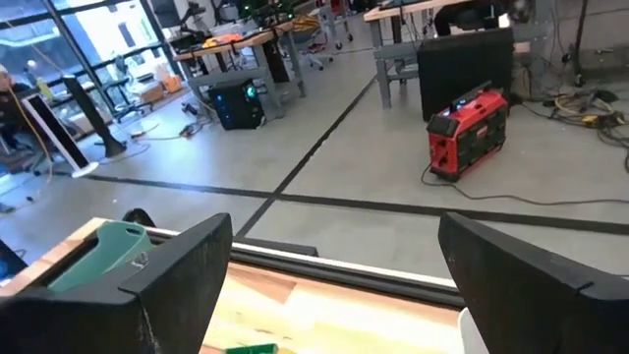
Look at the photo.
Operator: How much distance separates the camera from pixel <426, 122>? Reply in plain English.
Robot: The photo places pixel <426, 122> at a depth of 8.3 ft.
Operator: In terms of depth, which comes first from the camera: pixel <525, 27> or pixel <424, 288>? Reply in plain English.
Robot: Of pixel <525, 27> and pixel <424, 288>, the one in front from the camera's view is pixel <424, 288>.
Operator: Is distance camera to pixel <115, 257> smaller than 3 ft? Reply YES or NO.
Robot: YES
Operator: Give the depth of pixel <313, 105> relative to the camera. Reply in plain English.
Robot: The distance between the camera and pixel <313, 105> comes out to 11.6 ft.
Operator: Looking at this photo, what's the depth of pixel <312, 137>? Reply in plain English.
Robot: The distance from the camera to pixel <312, 137> is 9.5 ft.
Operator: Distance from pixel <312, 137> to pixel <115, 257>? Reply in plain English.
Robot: Straight-line distance, pixel <115, 257> to pixel <312, 137>: 7.7 ft.
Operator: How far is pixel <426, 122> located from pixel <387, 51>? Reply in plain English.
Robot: Measured point to point, pixel <426, 122> and pixel <387, 51> are 2.2 ft apart.
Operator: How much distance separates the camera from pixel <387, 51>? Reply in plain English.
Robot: The z-distance from the camera to pixel <387, 51> is 8.6 ft.
